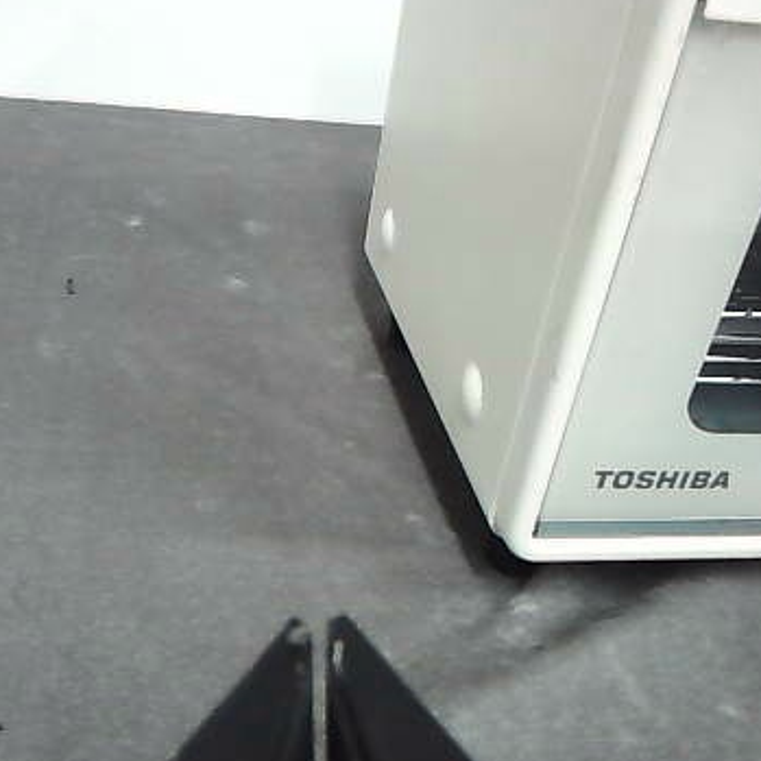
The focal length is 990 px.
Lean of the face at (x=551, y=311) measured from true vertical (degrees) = 1 degree
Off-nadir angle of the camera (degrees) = 60 degrees
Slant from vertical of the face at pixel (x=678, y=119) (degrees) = 1 degree
